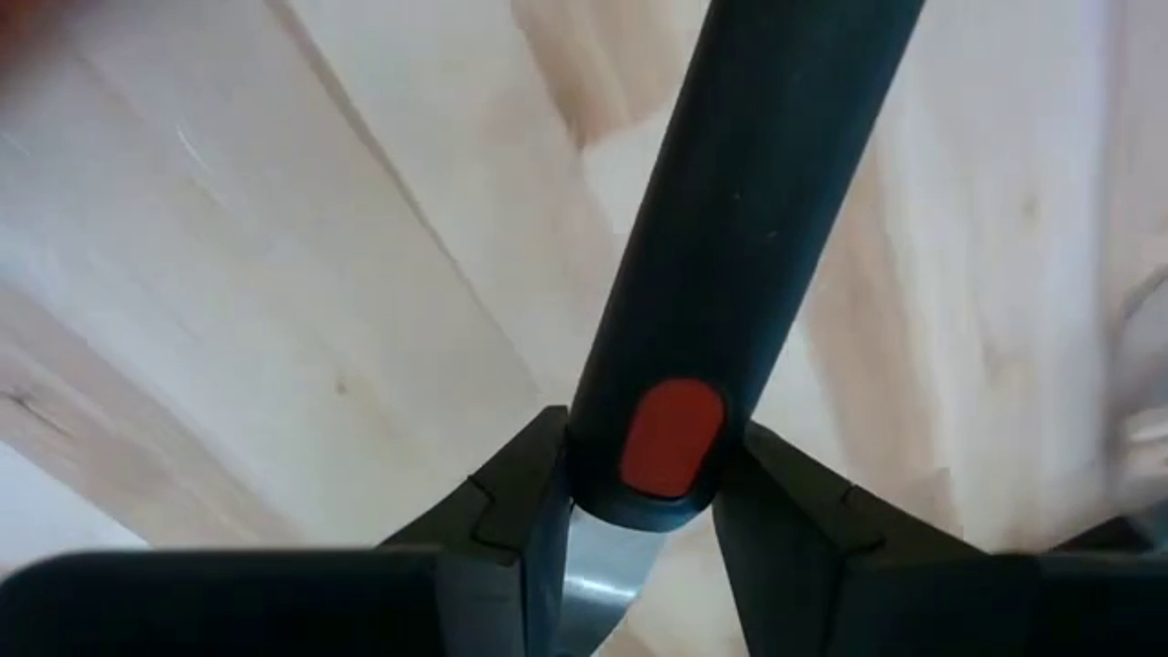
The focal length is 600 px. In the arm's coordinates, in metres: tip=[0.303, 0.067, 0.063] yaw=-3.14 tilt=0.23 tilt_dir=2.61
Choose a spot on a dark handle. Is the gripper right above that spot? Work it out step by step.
Dark handle: pixel (749, 239)
Spot straight below the gripper: (641, 431)
Gap right in the picture ≈ 0.006 m
Gap up in the picture ≈ 0.042 m
Picture right, in the arm's axes = (cos(yaw), sin(yaw)) = (cos(-3.14), sin(-3.14)) = (-1.000, -0.002)
Picture up, in the arm's axes = (-sin(yaw), cos(yaw)) = (0.002, -1.000)
Move = gap right · picture right + gap up · picture up = 0.006 · (-1.000, -0.002) + 0.042 · (0.002, -1.000) = (-0.006, -0.042) m
New position = tip + move = (0.303, 0.067) + (-0.006, -0.042) = (0.297, 0.025) m
Length of the move = √((-0.006)² + (-0.042)²) = 0.042 m
Lined up (within 0.02 m)? 0.042 ≥ 0.02, so no
